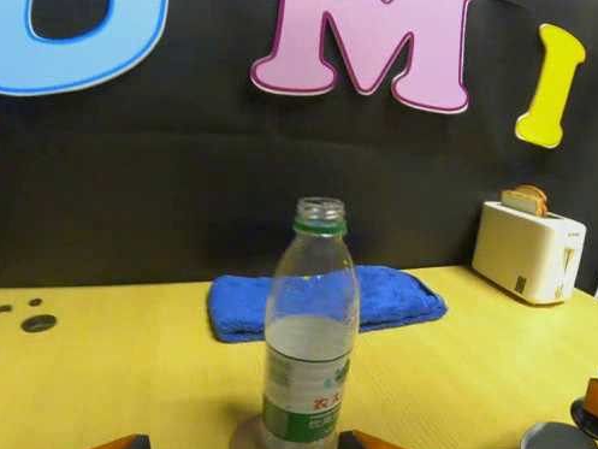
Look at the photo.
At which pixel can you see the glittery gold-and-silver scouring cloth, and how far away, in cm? I can't see the glittery gold-and-silver scouring cloth here.
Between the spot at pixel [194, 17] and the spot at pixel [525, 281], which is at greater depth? I think the spot at pixel [525, 281].
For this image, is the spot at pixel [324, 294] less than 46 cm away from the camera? Yes
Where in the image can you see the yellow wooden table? [151, 391]
